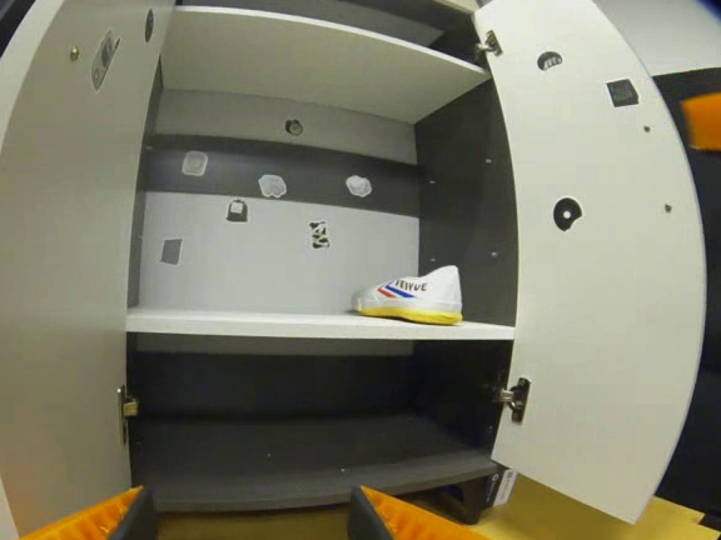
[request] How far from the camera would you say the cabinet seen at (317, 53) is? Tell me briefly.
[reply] I'd say 53.0 centimeters.
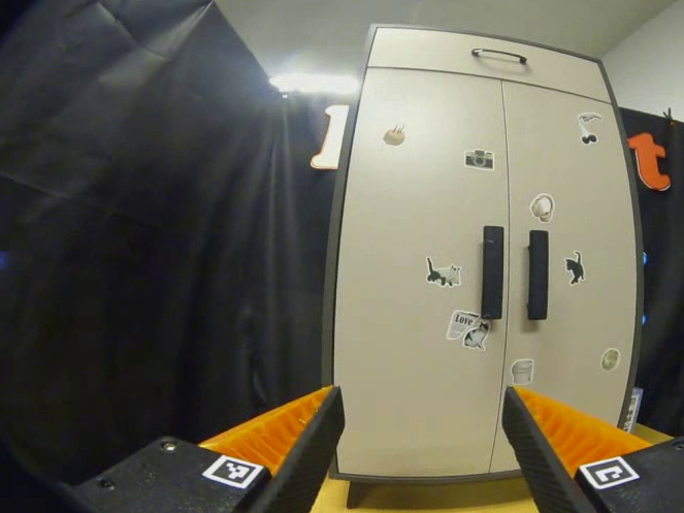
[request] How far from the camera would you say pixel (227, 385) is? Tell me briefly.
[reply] I'd say 89.0 centimeters.
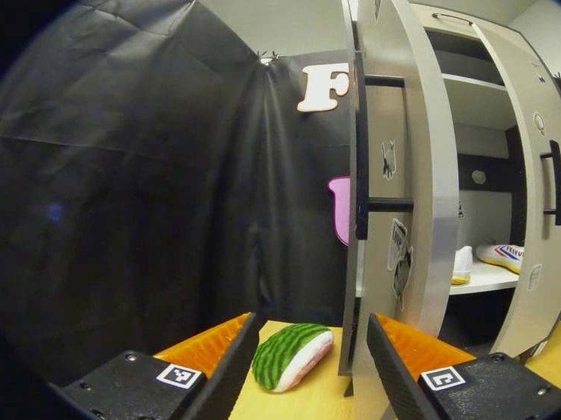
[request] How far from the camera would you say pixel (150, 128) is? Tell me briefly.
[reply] I'd say 57.9 centimeters.
